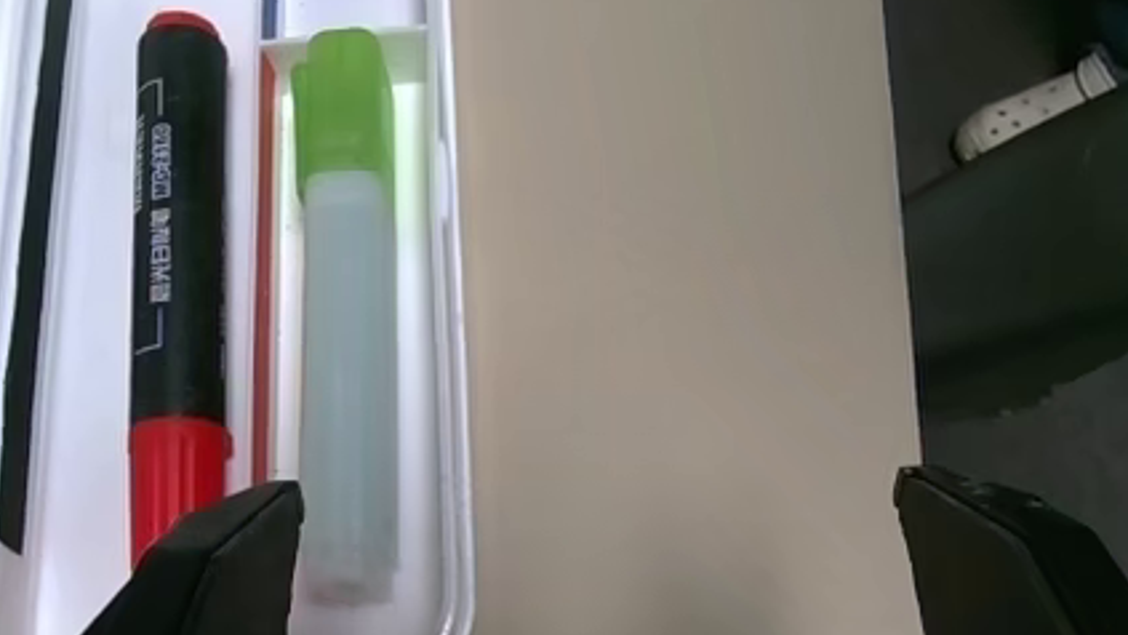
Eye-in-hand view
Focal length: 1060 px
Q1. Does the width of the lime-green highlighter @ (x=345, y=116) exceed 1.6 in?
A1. No

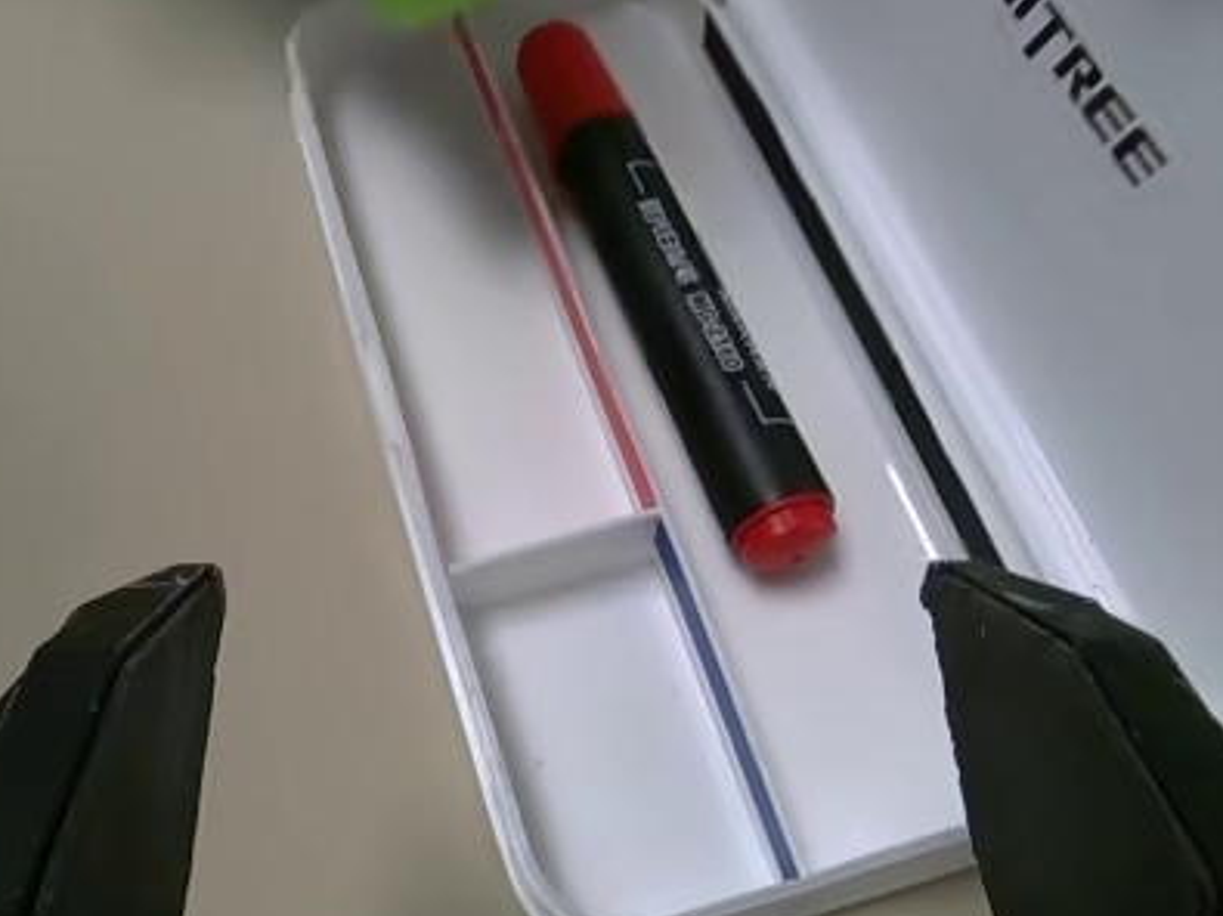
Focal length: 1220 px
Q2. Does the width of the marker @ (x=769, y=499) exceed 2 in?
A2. No

